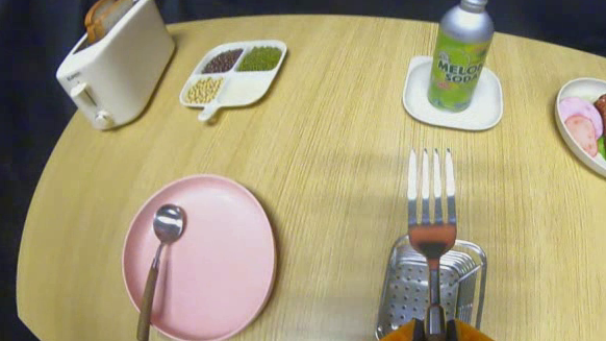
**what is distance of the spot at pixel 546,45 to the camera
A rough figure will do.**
Around 18 in.

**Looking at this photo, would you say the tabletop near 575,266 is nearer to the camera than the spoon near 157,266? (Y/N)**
Y

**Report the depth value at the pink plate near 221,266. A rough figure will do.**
Approximately 14 in.

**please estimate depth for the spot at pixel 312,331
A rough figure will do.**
Its depth is about 12 in.

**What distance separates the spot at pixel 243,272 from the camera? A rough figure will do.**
Roughly 14 in from the viewpoint.

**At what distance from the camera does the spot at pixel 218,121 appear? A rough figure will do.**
Depth: 19 in.

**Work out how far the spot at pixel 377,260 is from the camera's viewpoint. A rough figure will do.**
About 13 in.

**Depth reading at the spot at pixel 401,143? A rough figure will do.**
About 16 in from the camera.

